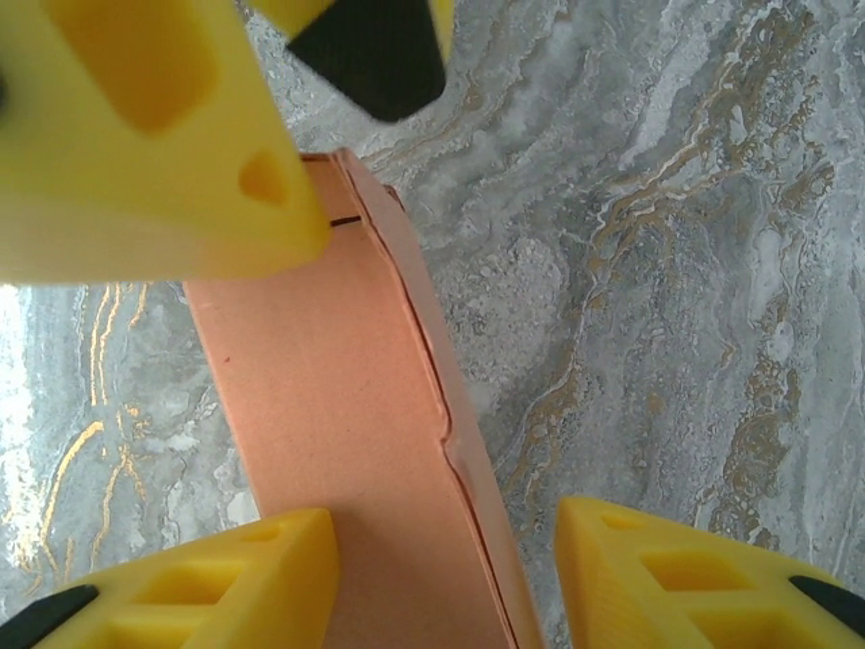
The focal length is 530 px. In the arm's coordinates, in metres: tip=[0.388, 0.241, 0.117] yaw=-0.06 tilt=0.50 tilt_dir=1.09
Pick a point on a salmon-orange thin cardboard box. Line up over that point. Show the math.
Salmon-orange thin cardboard box: at (331, 357)
Spot straight below the gripper: (440, 524)
Gap right in the image: about -0.019 m
Gap up in the image: about 0.030 m
Image right, in the arm's axes = (cos(yaw), sin(yaw)) = (cos(-0.06), sin(-0.06)) = (0.998, -0.060)
Image up, in the arm's axes = (-sin(yaw), cos(yaw)) = (0.060, 0.998)
Move = gap right * image right + gap up * image up = -0.019 * (0.998, -0.060) + 0.030 * (0.060, 0.998) = (-0.017, 0.031) m
Target = tip + move = (0.388, 0.241) + (-0.017, 0.031) = (0.371, 0.272) m
Length of the move = sqrt((-0.017)^2 + 0.031^2) = 0.035 m
Lined up before the move (within 0.02 m)? 0.035 >= 0.02, so no
